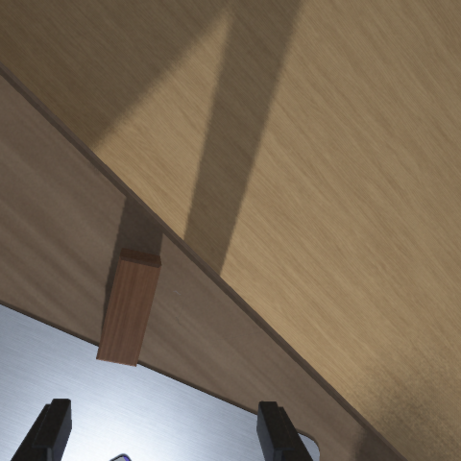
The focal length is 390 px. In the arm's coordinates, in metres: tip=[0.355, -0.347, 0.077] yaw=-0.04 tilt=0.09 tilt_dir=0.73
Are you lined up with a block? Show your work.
Block: at (129, 307)
Spot straight below the gripper: (159, 342)
Offset right in the image ≈ -0.014 m
Offset up in the image ≈ 0.025 m
Image right, in the arm's axes = (cos(yaw), sin(yaw)) = (cos(-0.04), sin(-0.04)) = (0.999, -0.040)
Image up, in the arm's axes = (-sin(yaw), cos(yaw)) = (0.040, 0.999)
Move = offset right × image right + offset up × image up = -0.014 × (0.999, -0.040) + 0.025 × (0.040, 0.999) = (-0.013, 0.026) m
Goal = tip + move = (0.355, -0.347) + (-0.013, 0.026) = (0.342, -0.321) m
Distance to move = √((-0.013)² + 0.026²) = 0.029 m
Lined up (within 0.02 m)? 0.029 ≥ 0.02, so no
